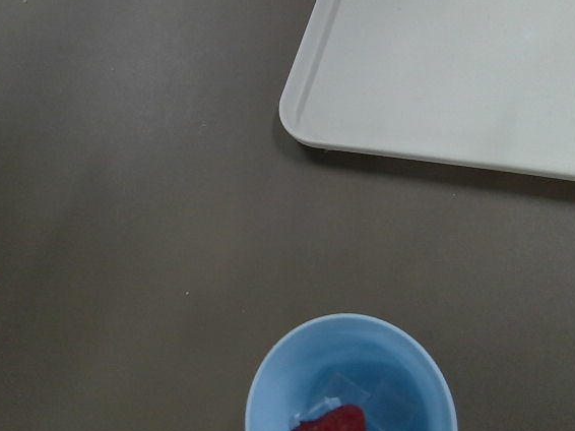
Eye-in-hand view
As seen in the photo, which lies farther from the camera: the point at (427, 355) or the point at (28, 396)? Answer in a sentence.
The point at (28, 396) is the more distant one.
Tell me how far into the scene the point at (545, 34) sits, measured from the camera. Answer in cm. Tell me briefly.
31.2 cm from the camera.
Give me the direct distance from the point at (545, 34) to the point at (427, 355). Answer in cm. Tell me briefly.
24.5 cm
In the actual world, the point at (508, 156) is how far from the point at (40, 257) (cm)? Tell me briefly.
Best guess: 32.8 cm.
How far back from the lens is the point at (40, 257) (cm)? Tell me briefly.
About 34.5 cm.
